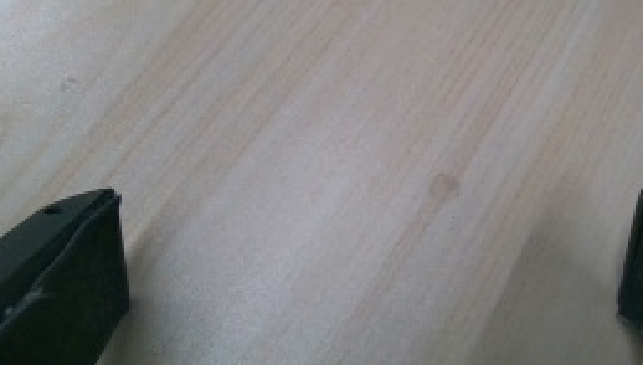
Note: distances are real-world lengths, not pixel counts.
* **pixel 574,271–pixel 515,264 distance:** 1 centimeter.
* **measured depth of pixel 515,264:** 10 centimeters.
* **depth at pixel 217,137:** 11 centimeters.
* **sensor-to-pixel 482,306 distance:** 10 centimeters.
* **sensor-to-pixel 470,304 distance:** 10 centimeters.
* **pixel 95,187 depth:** 11 centimeters.
